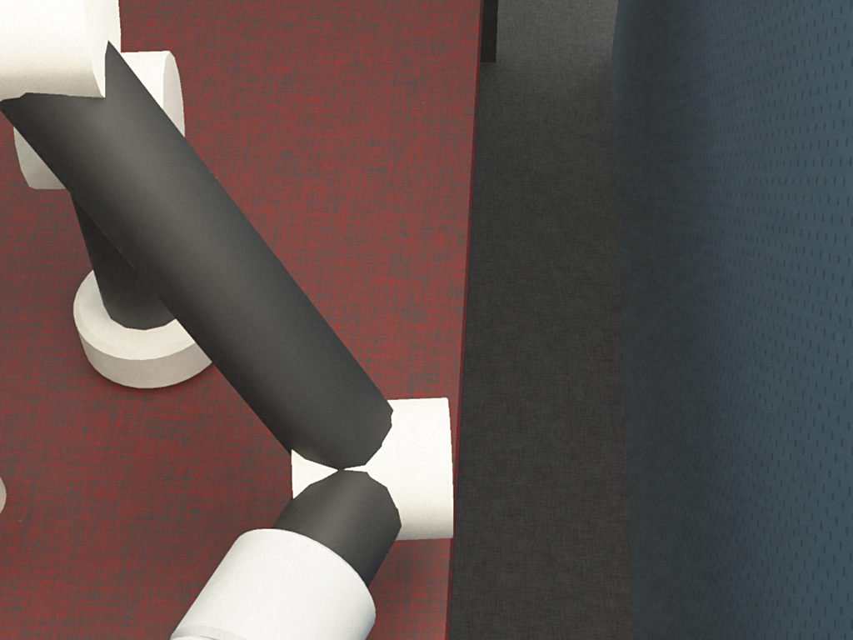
- How far does the spot at pixel column 72, row 357 lie from the point of view of this shot? [cm]
- Roughly 81.7 centimeters.
- I need to know: is the spot at pixel column 24, row 502 nearer the camera than the spot at pixel column 352, row 502 is?
- No.
- From the camera's point of view, is the spot at pixel column 161, row 331 or the spot at pixel column 426, row 527 farther away?
- The spot at pixel column 161, row 331.
